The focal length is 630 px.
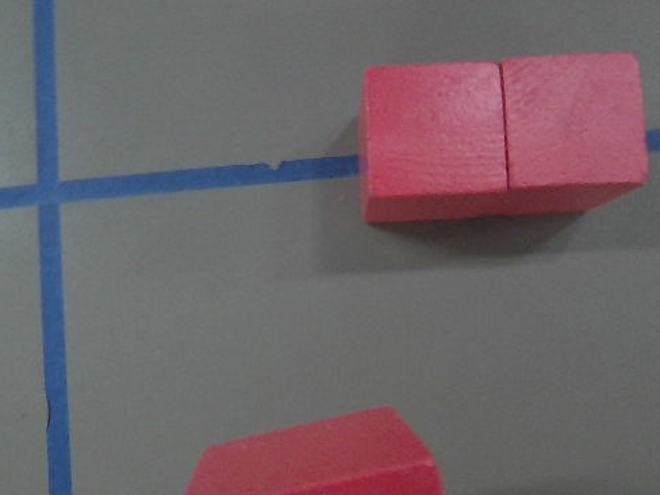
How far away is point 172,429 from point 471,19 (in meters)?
0.217

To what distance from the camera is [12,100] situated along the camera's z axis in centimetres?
27.3

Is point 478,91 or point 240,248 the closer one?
point 478,91

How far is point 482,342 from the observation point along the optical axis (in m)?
0.263

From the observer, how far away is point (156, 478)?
253 mm

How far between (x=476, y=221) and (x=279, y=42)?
0.378 ft

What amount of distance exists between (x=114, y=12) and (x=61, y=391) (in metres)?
0.167

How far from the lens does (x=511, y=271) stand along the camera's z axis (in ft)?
0.876

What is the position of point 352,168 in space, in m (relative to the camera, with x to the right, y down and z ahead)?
(0.009, -0.034, 0.272)

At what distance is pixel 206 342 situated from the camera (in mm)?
261

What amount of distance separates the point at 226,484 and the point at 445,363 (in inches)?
5.65

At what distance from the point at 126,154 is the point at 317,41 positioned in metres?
0.097

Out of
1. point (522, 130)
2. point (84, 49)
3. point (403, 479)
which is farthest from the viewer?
point (84, 49)

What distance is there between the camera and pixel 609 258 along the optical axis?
268 millimetres

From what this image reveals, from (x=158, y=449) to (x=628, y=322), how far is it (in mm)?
202

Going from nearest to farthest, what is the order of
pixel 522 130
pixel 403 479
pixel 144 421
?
pixel 403 479 → pixel 522 130 → pixel 144 421

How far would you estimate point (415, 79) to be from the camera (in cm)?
22.4

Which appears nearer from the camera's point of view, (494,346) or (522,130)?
(522,130)

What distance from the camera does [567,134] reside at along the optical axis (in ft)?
0.730

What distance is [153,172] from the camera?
270 mm

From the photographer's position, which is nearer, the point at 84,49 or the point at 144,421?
the point at 144,421

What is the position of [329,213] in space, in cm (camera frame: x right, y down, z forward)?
(0.0, -1.5, 26.9)

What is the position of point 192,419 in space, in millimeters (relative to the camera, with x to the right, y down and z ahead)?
(-57, 72, 257)
